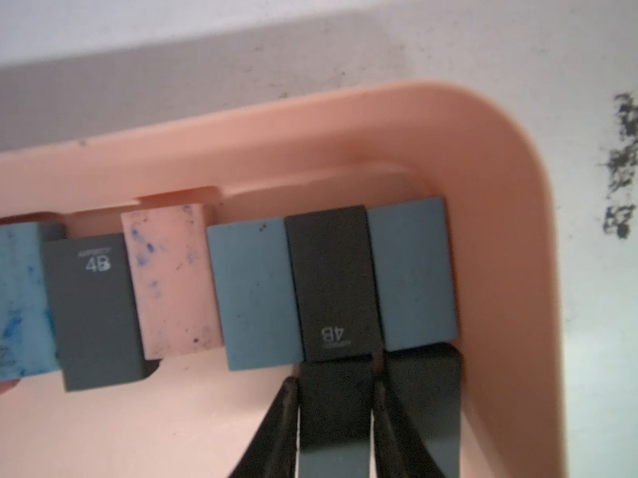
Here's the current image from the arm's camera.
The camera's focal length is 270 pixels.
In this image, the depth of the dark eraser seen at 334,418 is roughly 8.8 cm.
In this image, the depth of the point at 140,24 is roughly 8.9 cm.
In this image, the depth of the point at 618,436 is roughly 10.0 cm.
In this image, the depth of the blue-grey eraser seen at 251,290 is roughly 8.6 cm.
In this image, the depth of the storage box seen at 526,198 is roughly 5.4 cm.
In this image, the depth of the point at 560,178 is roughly 9.0 cm.
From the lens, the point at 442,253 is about 8.2 cm away.
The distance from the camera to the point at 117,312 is 8.7 cm.
